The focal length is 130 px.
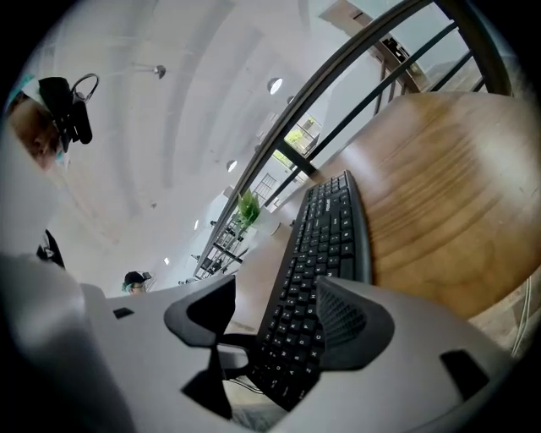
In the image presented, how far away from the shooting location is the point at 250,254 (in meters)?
0.62

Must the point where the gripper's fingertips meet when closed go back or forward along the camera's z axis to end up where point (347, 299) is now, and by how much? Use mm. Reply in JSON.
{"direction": "back", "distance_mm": 53}

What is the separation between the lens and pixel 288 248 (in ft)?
0.85

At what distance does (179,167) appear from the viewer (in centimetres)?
362.2

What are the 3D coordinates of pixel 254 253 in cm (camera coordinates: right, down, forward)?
(-9.7, 18.4, 59.3)

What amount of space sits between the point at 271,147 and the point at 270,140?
3.5 cm

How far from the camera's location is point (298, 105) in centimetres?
44.7

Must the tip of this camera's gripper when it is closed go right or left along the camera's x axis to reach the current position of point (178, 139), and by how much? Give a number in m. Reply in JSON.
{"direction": "left", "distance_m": 2.732}

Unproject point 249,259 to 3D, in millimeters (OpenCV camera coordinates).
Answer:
(-116, 211, 583)

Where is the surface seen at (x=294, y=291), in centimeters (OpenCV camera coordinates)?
(3.0, 11.4, 17.3)

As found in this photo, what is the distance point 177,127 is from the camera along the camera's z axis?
2.49 meters

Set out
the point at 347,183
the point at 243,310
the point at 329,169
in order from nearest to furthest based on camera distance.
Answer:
the point at 347,183 < the point at 243,310 < the point at 329,169

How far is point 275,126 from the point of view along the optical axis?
1.750 ft

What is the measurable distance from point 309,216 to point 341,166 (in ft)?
0.80

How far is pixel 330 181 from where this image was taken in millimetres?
252

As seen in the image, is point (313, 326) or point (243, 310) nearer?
point (313, 326)

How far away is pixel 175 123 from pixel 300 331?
13.773 feet

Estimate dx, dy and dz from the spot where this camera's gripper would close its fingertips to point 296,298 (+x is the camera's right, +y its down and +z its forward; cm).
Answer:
(3.8, 6.6, 5.5)

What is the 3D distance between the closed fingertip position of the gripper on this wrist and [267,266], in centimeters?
29.8

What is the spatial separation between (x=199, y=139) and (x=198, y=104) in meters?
1.24

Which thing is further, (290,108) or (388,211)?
(290,108)

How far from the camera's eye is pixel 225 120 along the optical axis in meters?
3.86

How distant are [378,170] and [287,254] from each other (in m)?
0.26

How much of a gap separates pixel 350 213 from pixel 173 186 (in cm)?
528.8

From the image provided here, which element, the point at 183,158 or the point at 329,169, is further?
the point at 183,158

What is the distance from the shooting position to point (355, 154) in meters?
0.34

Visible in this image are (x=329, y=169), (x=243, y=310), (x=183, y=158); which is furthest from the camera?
(x=183, y=158)
